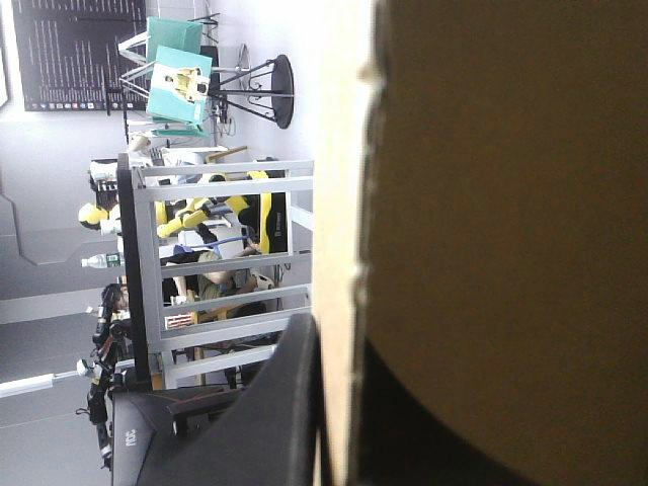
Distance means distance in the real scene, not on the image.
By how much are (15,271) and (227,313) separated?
2.409 meters

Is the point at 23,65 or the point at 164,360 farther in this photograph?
the point at 23,65

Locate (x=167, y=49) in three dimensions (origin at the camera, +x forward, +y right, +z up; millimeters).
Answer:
(3266, -988, 1096)

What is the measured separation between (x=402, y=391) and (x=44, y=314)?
17.976 feet

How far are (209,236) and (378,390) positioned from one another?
3.957 metres

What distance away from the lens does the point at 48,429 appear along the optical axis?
3595 mm

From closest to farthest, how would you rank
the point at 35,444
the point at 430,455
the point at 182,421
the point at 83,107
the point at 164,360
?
the point at 430,455
the point at 182,421
the point at 164,360
the point at 35,444
the point at 83,107

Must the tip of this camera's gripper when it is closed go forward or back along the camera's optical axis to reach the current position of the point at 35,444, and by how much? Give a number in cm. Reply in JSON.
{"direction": "forward", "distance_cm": 337.1}

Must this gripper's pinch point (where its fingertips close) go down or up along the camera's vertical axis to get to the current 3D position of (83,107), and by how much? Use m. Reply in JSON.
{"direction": "up", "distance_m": 1.068}

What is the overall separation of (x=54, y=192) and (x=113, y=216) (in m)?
1.123

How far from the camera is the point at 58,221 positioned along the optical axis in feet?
15.961

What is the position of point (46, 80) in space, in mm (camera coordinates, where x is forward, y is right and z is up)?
(4625, -2504, 1259)

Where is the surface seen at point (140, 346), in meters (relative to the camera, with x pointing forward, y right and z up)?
(2.153, -0.768, -0.551)

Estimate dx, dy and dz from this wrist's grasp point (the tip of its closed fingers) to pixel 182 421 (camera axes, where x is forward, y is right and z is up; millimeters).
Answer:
(1641, -481, -681)

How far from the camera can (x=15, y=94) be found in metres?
4.582

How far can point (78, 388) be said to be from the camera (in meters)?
3.825

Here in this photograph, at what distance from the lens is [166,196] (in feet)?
6.436

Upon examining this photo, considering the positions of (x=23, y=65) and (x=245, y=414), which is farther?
(x=23, y=65)

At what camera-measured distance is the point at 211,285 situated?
4.152m

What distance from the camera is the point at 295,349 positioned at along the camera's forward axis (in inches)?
3.78

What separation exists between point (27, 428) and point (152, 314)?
2.212m

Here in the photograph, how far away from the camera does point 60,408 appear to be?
3.751 m

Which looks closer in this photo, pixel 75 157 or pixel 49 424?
pixel 49 424

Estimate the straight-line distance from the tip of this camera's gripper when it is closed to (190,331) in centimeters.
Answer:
261.4

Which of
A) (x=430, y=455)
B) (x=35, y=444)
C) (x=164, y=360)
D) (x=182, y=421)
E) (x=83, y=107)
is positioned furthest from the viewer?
(x=83, y=107)

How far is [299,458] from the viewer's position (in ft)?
0.208

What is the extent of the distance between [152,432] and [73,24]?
4.114m
